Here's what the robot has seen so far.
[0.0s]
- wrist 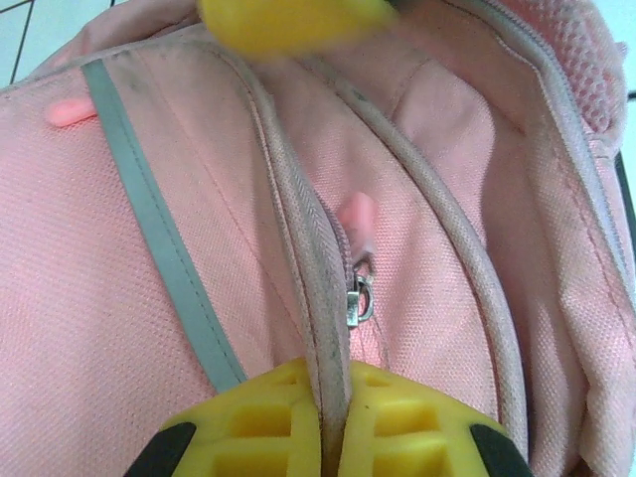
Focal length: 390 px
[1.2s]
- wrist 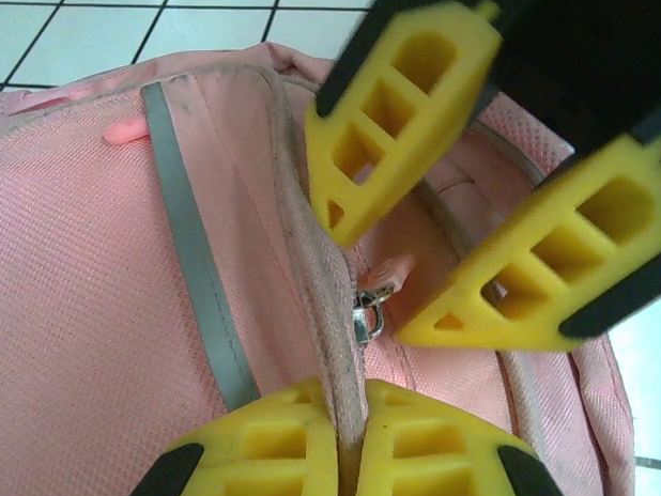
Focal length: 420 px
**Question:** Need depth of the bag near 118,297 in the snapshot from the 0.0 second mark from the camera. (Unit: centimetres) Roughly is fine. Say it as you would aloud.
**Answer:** thirteen centimetres

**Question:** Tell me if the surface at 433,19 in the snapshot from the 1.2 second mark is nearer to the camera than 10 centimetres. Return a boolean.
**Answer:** true

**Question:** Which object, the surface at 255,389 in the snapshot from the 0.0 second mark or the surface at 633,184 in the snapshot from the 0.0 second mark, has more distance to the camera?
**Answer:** the surface at 633,184 in the snapshot from the 0.0 second mark

